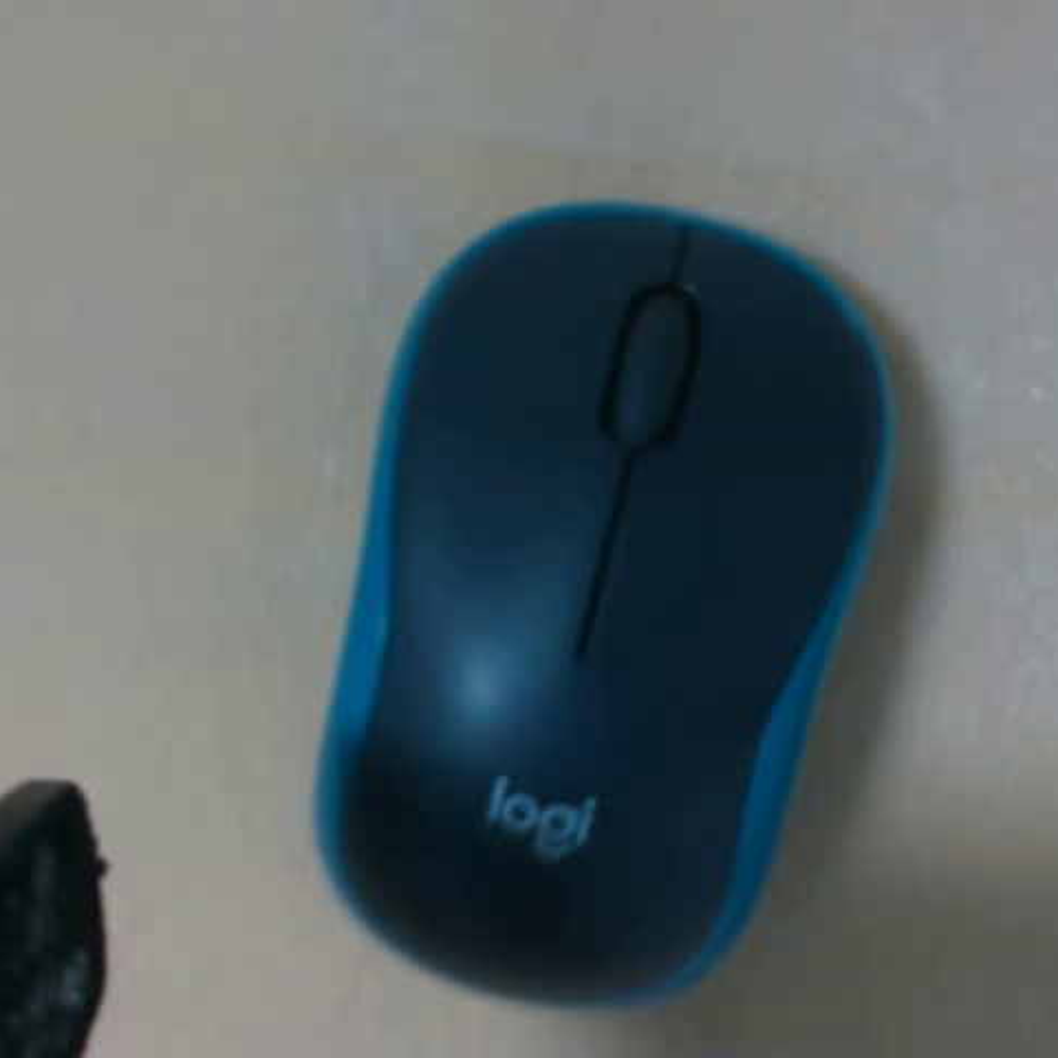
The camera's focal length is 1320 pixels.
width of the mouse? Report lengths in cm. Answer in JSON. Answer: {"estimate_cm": 5.7}
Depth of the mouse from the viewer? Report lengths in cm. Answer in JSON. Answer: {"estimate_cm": 14.8}
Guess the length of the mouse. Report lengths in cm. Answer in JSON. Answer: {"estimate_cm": 9.5}
